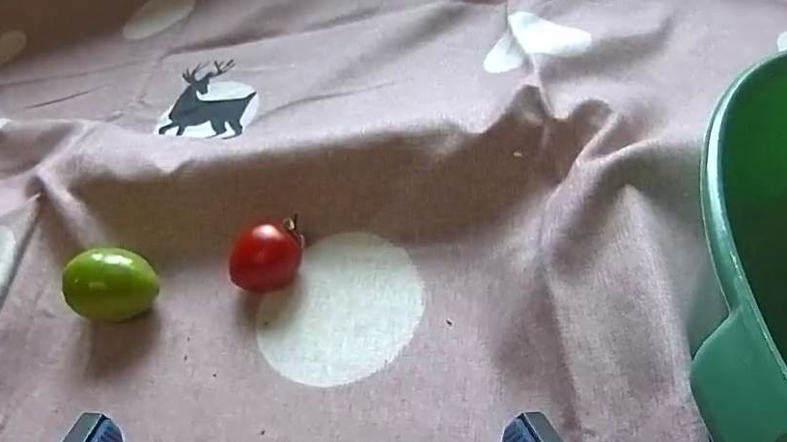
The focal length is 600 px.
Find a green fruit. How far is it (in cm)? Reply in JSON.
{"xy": [107, 285], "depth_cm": 24.3}
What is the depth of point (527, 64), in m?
0.251
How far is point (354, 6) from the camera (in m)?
0.381
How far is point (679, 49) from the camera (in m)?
0.282
